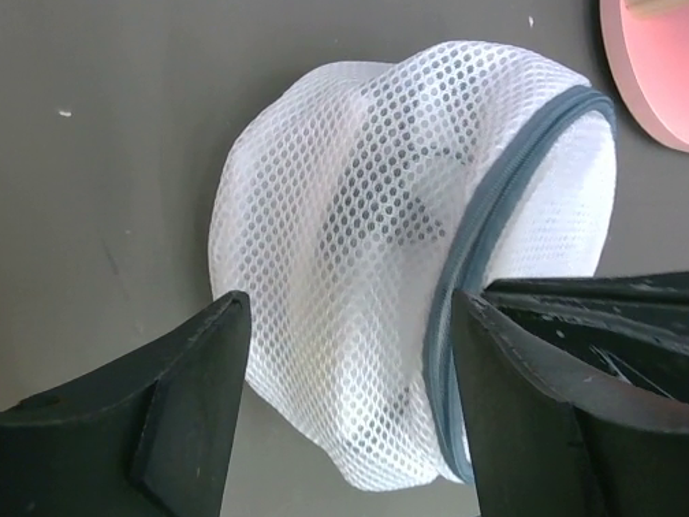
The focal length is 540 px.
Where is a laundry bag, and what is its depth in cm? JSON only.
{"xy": [390, 186], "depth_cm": 17.6}
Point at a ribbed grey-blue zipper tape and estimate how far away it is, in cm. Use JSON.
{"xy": [496, 196], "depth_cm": 16.2}
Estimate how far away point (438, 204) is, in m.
0.172
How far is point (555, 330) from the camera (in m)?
0.138
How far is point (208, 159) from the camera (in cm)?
23.8
